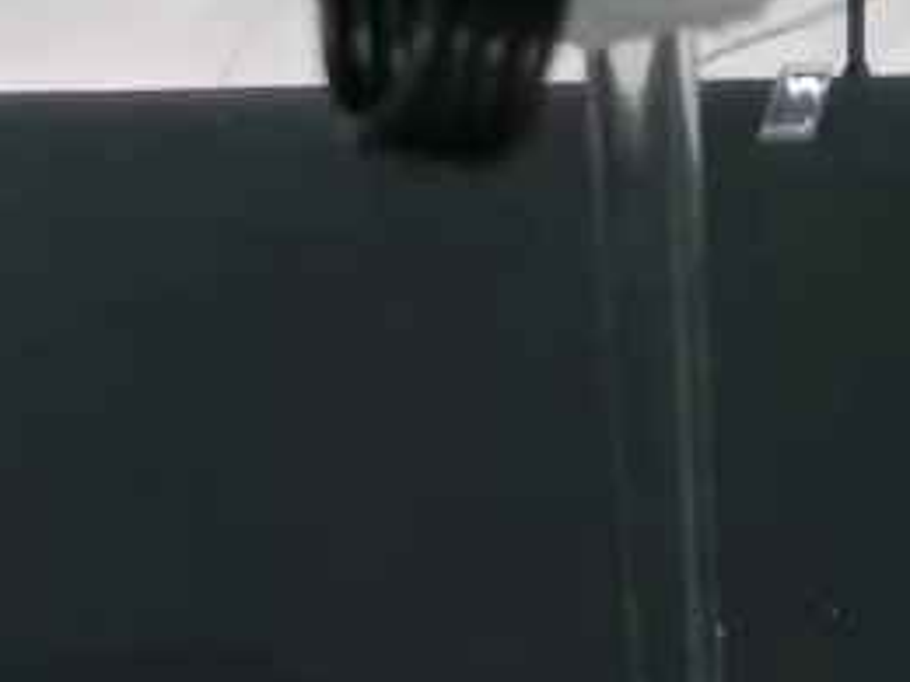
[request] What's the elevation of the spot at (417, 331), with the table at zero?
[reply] approximately 0.0 centimeters
